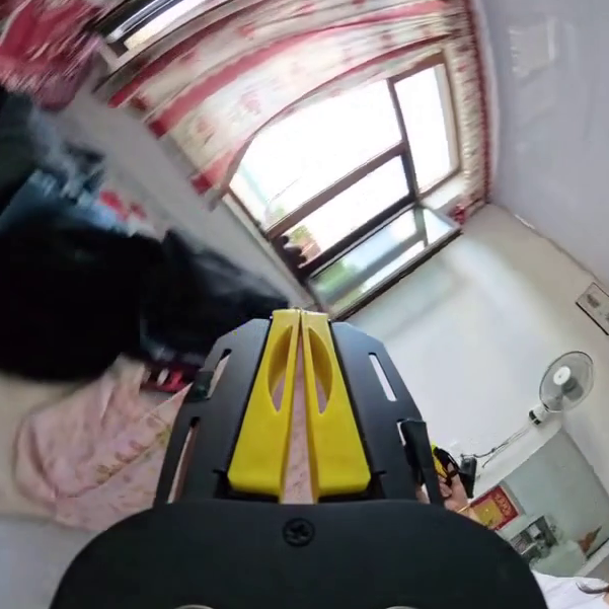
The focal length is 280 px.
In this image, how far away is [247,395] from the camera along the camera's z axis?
81 mm

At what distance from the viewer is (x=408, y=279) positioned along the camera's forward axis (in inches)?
95.59

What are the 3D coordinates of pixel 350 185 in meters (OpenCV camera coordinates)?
(0.351, -0.913, 2.079)

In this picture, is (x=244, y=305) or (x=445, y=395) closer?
(x=244, y=305)

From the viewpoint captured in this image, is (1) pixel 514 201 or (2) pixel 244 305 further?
(1) pixel 514 201

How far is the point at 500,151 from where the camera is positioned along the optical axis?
1.91 meters

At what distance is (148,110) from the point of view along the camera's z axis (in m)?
1.03

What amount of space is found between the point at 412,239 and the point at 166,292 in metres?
2.50

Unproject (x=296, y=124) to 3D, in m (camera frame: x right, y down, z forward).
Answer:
(-0.051, -1.134, 1.595)

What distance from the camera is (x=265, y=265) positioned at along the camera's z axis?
6.408 ft

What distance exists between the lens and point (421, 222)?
2503mm

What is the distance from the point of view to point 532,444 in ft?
4.89

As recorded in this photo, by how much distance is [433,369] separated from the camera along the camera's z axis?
6.706 feet

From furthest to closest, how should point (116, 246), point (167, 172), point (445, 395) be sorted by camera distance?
point (445, 395) > point (167, 172) > point (116, 246)

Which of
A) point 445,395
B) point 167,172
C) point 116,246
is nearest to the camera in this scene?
point 116,246

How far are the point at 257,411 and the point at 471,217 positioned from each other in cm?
300.8

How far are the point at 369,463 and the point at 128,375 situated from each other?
0.62 metres

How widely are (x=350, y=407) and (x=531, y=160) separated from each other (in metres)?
2.67

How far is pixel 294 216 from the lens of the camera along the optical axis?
81.80 inches

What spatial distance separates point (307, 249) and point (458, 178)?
158.8 centimetres

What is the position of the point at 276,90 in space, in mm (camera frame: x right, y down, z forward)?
(-146, -1103, 1234)

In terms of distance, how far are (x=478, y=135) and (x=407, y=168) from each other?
0.67 m

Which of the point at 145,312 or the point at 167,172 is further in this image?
the point at 167,172
